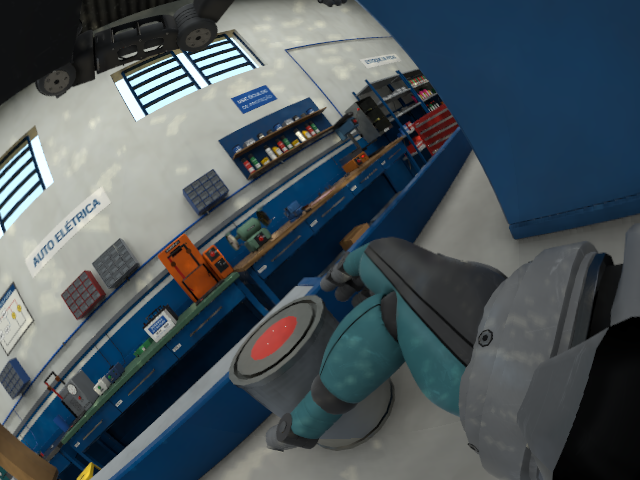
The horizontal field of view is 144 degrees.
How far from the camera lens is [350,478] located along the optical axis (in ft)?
0.399

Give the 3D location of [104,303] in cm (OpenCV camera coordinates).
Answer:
(-213.5, 62.9, 182.2)

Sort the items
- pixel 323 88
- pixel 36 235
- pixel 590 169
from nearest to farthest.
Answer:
pixel 590 169 < pixel 36 235 < pixel 323 88

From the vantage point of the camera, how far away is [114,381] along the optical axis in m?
1.384

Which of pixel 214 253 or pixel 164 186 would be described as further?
pixel 164 186

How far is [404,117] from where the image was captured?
4461mm

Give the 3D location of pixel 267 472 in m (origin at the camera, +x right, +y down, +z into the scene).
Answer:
(-0.048, 0.212, 0.159)

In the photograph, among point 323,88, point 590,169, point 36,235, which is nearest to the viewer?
point 590,169

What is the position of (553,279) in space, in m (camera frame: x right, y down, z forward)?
(0.045, 0.008, 0.034)

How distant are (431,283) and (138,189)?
2.897 meters

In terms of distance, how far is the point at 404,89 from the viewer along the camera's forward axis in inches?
159.70

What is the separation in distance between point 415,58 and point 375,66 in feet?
18.315

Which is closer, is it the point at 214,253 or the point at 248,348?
the point at 248,348

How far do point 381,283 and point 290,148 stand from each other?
3107 mm

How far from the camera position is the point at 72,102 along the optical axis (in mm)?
1723

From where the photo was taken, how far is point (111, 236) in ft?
6.423

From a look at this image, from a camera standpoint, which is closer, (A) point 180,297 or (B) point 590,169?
(B) point 590,169

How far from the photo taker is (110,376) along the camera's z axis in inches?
53.76

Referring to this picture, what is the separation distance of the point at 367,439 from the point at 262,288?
76.63 inches

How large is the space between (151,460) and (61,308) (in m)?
2.841

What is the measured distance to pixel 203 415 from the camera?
0.660 ft

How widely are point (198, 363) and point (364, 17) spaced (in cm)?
794.6

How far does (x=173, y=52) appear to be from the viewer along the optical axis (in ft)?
8.209
